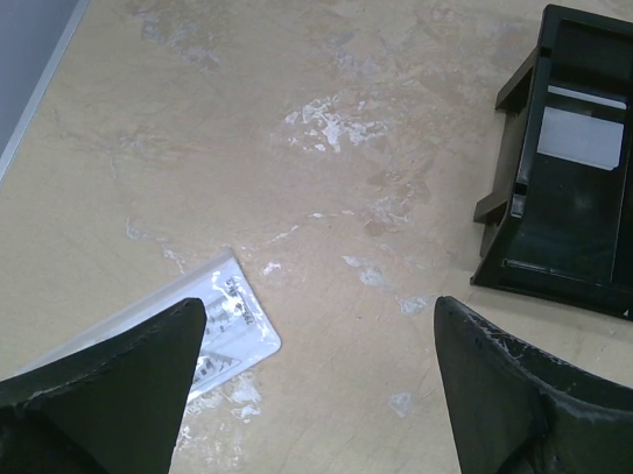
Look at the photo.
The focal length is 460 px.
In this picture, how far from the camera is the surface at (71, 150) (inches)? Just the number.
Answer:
14.0
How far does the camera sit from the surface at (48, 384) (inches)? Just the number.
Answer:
3.1
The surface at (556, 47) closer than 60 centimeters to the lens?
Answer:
yes
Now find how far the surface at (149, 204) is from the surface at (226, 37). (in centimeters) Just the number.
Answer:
14.6
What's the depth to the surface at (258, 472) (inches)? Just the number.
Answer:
12.5
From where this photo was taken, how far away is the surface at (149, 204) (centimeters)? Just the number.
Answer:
34.7
